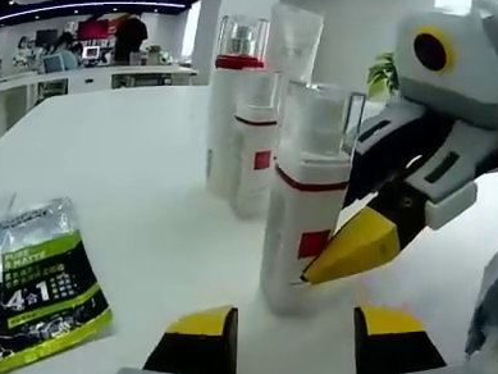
- camera-to-white table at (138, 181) distance (inches): 10
- range to the white bottle (inches): 4
